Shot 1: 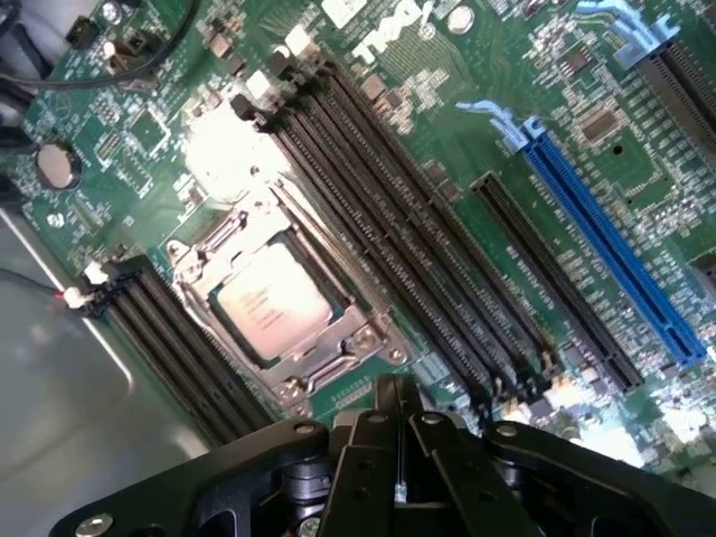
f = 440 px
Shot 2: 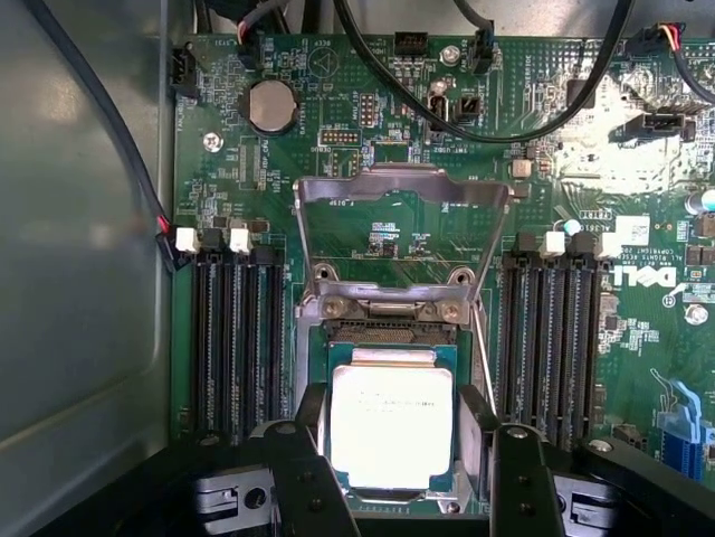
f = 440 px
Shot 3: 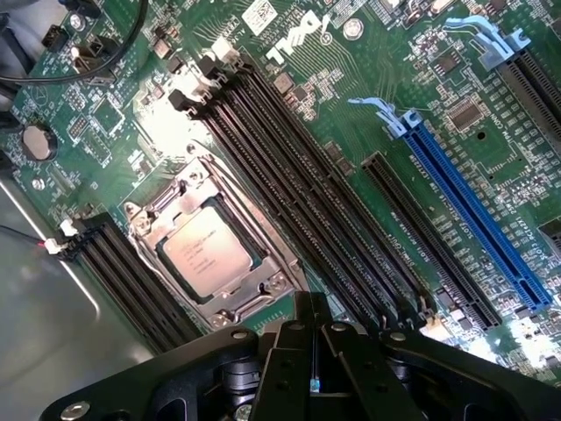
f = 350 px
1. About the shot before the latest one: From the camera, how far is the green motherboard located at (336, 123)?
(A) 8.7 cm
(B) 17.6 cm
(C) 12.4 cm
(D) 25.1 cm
(B) 17.6 cm
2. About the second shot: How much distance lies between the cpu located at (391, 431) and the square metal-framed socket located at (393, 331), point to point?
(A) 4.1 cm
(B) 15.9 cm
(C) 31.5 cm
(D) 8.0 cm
(A) 4.1 cm
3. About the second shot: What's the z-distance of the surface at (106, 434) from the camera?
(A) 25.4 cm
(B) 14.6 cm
(B) 14.6 cm
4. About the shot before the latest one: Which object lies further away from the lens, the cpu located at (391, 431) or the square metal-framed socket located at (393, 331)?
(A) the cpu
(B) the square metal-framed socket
(B) the square metal-framed socket
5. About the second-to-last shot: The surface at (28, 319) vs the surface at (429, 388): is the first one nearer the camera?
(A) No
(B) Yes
(B) Yes
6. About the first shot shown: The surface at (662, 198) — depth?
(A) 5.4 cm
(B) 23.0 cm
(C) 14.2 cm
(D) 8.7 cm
(C) 14.2 cm
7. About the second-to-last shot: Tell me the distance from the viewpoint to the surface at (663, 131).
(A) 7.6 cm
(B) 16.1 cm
(B) 16.1 cm
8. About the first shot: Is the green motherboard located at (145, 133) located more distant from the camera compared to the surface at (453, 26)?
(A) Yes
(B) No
(A) Yes
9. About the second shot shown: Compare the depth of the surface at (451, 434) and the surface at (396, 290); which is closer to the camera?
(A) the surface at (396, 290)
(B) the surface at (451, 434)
(B) the surface at (451, 434)
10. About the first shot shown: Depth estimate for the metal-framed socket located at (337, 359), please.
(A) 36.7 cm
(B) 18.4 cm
(B) 18.4 cm
